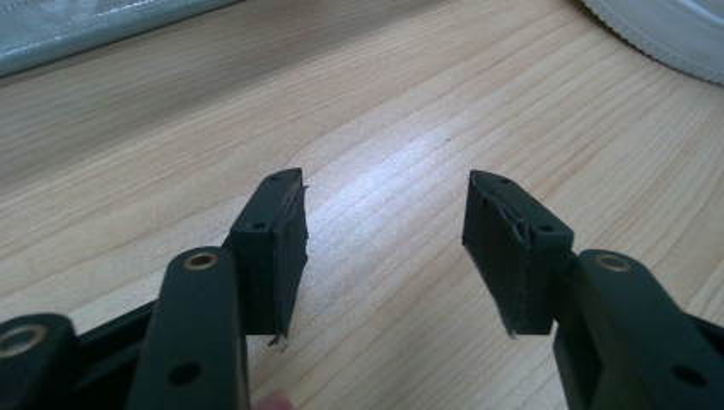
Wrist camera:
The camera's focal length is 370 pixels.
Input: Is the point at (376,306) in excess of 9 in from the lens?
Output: No.
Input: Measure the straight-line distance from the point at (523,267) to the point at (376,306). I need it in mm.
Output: ~59 mm
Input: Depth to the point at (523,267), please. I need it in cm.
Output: The depth is 7.7 cm.
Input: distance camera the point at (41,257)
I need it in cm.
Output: It's roughly 11.2 cm from the lens.
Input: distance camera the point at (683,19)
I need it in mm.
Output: Approximately 194 mm.
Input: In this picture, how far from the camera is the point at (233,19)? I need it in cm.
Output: Roughly 16.5 cm from the viewpoint.
